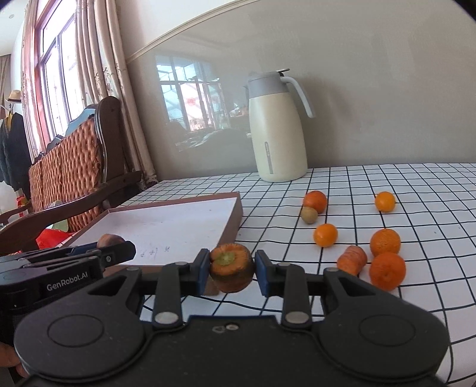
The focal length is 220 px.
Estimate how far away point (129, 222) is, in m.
0.479
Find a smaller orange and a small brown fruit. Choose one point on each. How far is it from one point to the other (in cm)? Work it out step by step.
Smaller orange: at (324, 235), depth ~ 26.1 cm
Small brown fruit: at (309, 215), depth ~ 32.4 cm
Offset across the image ~ 2.2 cm
Depth offset = 32.4 - 26.1 = 6.3 cm
Straight-line distance = sqrt(offset across the image**2 + depth offset**2) = sqrt(2.2**2 + 6.3**2) = 6.7 cm
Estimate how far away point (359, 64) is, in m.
0.437
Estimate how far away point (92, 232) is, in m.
0.419
